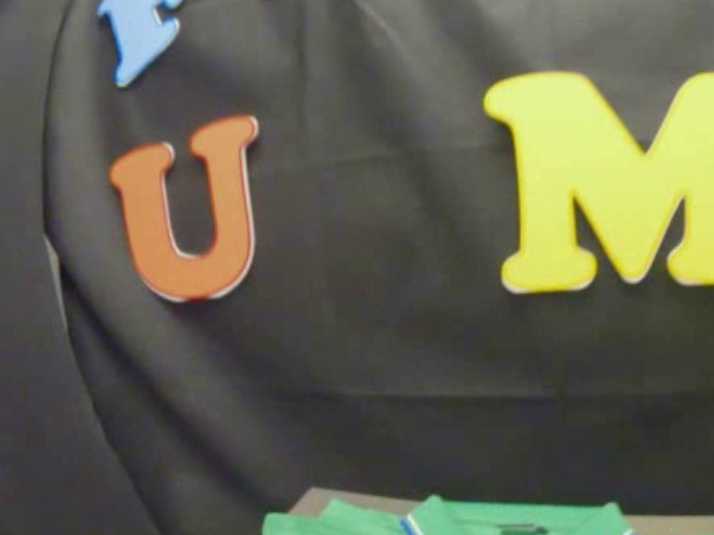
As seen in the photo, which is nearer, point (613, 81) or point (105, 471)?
point (613, 81)

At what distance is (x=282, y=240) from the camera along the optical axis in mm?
722

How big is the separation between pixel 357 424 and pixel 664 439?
17.46 inches

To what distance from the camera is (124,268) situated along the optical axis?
2.802 feet

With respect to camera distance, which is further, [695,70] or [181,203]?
[181,203]

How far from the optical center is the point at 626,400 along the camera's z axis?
579 mm

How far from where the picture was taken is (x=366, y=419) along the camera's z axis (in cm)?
72.6

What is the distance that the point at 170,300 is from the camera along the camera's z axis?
831 mm

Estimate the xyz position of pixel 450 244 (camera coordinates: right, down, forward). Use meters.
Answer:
(0.113, -0.033, 0.633)

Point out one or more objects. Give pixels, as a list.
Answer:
- small counter [685, 526]

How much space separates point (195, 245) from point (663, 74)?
686 millimetres

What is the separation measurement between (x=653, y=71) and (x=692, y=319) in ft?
1.18

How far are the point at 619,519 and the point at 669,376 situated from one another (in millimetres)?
381

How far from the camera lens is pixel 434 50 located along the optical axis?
1.969 ft

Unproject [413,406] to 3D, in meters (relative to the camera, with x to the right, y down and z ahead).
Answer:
(0.074, 0.219, 0.693)

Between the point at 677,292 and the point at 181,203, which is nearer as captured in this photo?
the point at 677,292

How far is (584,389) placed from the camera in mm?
598

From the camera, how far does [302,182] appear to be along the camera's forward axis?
697mm
